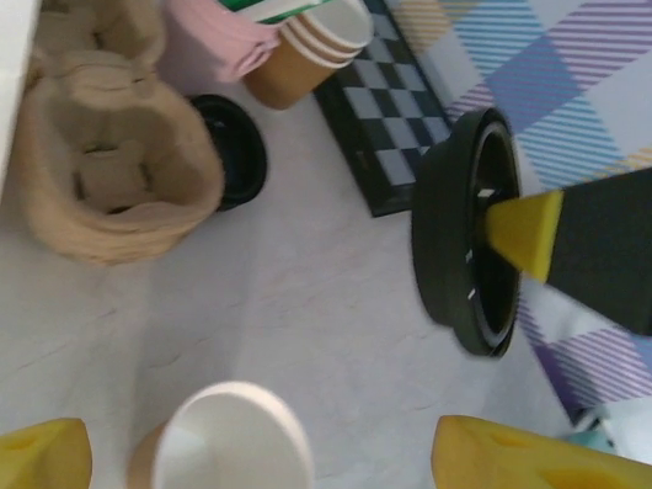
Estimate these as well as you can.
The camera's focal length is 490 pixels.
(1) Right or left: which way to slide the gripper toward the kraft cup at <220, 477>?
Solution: Left, no doubt.
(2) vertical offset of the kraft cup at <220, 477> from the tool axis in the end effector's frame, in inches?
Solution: Nudge it 7.9 inches down.
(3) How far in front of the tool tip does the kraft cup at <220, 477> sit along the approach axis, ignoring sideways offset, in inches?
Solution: Estimated 6.2 inches.
